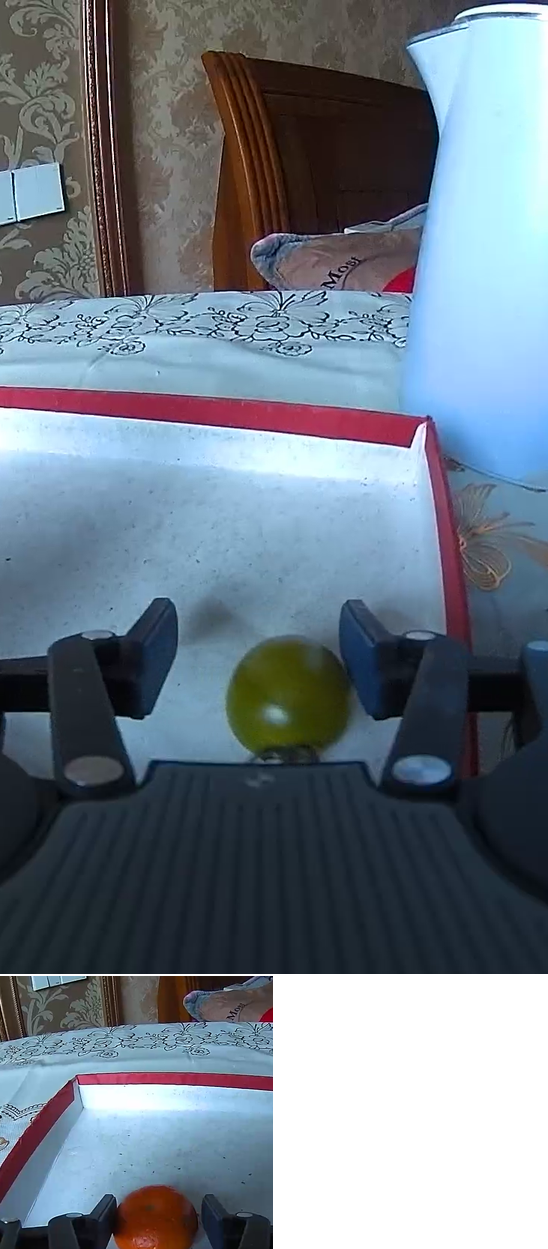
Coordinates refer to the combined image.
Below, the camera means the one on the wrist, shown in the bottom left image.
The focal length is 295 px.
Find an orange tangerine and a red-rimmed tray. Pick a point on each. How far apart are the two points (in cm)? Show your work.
Orange tangerine: pixel (155, 1225), depth ≈ 13.2 cm
Red-rimmed tray: pixel (225, 1082), depth ≈ 24.6 cm
Offset across the image ≈ 10.4 cm
Depth offset = 24.6 - 13.2 = 11.4 cm
Straight-line distance = √(offset across the image² + depth offset²) = √(10.4² + 11.4²) = 15.4 cm
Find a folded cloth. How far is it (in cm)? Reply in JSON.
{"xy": [272, 1001], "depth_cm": 99.1}
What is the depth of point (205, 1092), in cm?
25.0
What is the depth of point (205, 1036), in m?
0.43
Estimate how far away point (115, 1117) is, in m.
0.26
